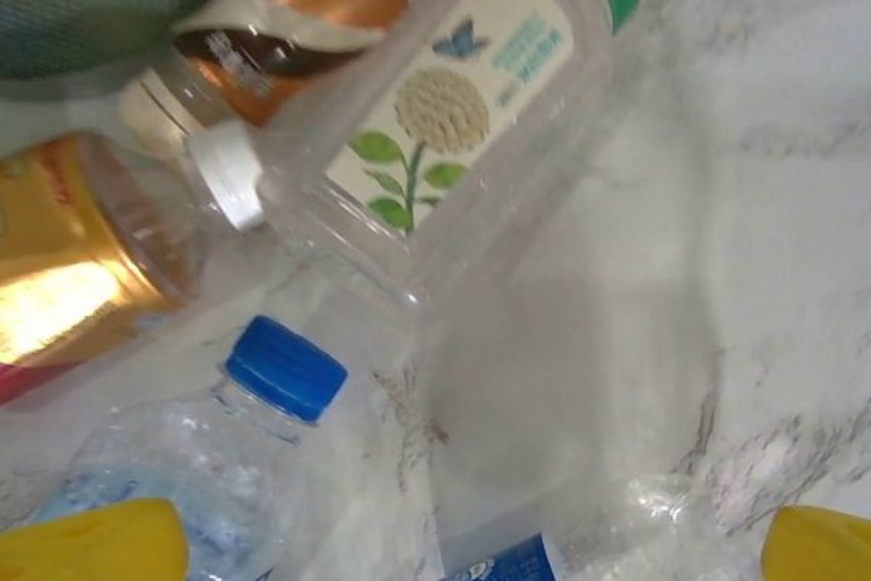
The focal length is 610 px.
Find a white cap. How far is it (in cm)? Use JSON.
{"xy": [225, 180], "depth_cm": 17.1}
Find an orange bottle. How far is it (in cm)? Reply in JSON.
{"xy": [67, 273], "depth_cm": 15.5}
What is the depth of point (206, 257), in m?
0.198
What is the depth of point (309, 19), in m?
0.177
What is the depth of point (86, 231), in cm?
15.4
